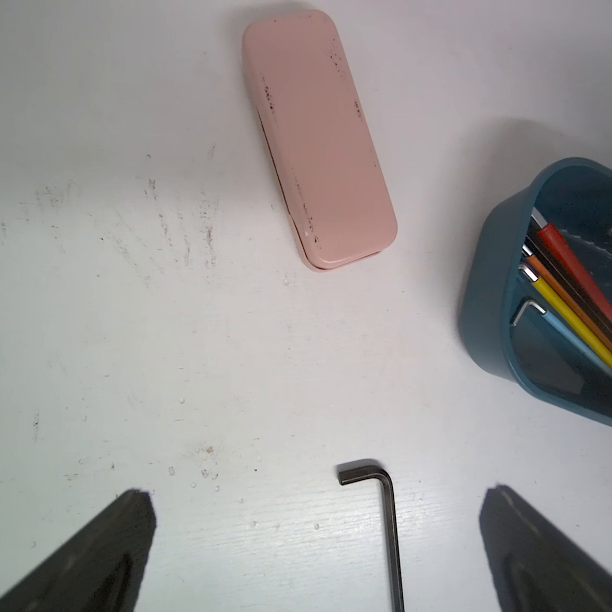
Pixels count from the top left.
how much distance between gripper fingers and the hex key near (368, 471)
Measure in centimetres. Around 18.8 centimetres to the hex key near (368, 471).
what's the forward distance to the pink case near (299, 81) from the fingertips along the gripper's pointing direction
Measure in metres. I'd say 0.215 metres.
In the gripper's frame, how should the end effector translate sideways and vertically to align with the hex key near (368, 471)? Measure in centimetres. Move the gripper 3.8 centimetres to the right and 13.8 centimetres down.
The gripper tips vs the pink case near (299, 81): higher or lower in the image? In the image, the gripper tips appear lower than the pink case near (299, 81).
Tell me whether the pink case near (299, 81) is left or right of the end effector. I'm going with left.
